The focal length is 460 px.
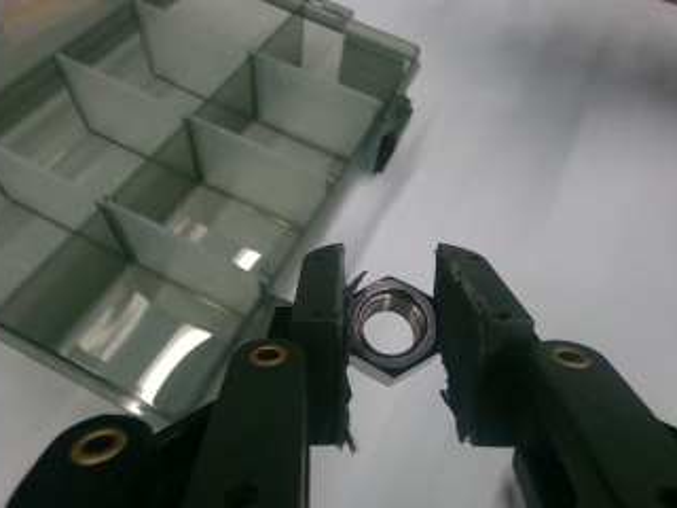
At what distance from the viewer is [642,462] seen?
0.149 feet

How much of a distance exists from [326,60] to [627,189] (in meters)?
0.184

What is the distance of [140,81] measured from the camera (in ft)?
0.806

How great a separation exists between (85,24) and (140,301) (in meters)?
0.182

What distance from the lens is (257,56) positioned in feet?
0.676

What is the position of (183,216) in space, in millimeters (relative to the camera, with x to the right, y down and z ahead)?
(-69, -16, 206)

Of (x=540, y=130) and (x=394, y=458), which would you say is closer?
(x=394, y=458)

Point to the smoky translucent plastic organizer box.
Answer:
(113,212)

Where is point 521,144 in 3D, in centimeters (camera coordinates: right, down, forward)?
(10.5, -6.3, 26.1)

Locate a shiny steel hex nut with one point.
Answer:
(390, 324)

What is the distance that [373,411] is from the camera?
175mm

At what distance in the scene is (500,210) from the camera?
9.21 inches

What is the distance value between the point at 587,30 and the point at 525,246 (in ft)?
0.704

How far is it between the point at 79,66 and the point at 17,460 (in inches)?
5.84

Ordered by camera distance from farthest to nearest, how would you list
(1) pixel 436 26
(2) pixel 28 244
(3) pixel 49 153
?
(1) pixel 436 26 → (3) pixel 49 153 → (2) pixel 28 244

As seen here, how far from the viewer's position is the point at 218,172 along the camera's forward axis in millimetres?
204

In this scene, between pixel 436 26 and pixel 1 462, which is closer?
pixel 1 462

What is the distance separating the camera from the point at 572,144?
267mm

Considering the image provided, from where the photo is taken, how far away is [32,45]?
24.9 cm
